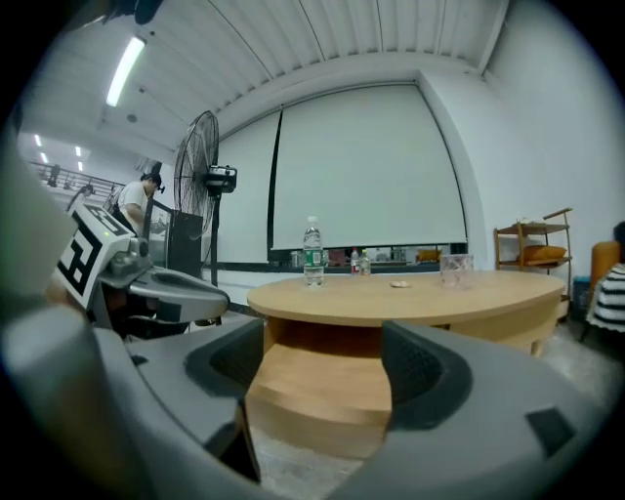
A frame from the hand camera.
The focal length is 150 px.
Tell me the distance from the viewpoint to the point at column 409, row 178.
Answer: 106.8 centimeters.
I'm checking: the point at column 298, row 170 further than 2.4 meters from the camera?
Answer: No.
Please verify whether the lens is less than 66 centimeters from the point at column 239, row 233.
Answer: No.
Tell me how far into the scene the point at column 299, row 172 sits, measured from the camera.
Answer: 139.9 centimeters.
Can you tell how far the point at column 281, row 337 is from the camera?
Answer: 33.1 centimeters.
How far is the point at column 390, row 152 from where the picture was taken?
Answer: 112.2 centimeters.
